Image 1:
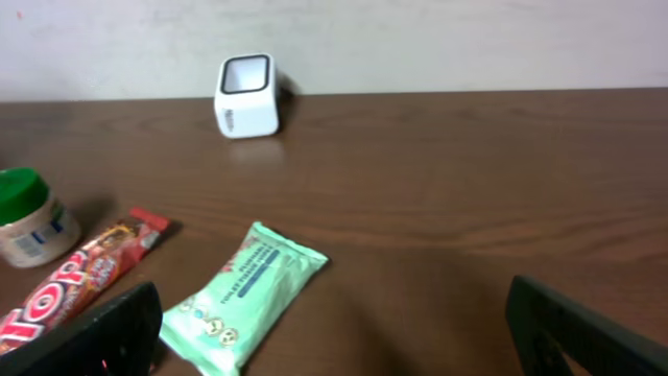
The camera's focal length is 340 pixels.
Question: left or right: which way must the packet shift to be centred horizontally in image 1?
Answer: Right.

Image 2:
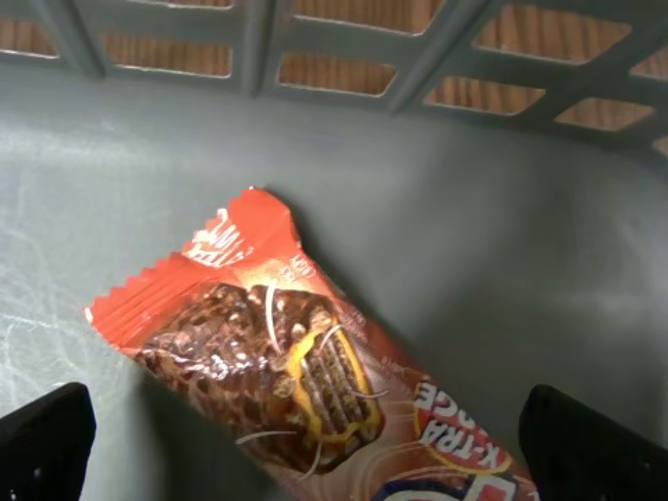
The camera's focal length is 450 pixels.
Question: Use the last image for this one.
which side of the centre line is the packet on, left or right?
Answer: Left.

